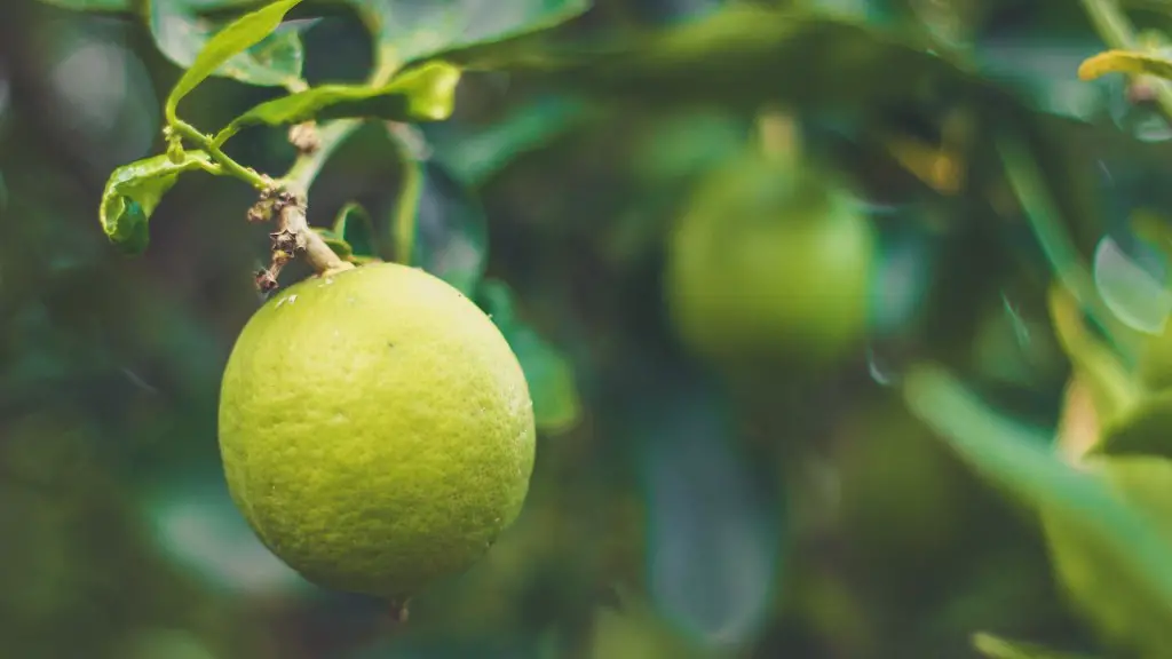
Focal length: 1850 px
What's the as-the-crow-flies distance from the green leaf at column 362, row 100 to the unripe lemon at column 377, row 429? Give it in cm. No need to be exact. Tell me briefly. -> Looks like 6 cm.
How far away does the unripe lemon at column 377, row 429 sit from the point where this was shot? Give it in cm. No need to be exact. Tell me briefly. -> Around 32 cm.
depth of the green leaf at column 362, row 100
Give it in cm. No need to be exact. Tell me briefly. -> About 34 cm.
Tell me the distance between the camera and the spot at column 464, row 436. Give it in cm. No need to be exact. Tell me briefly. -> 33 cm from the camera.
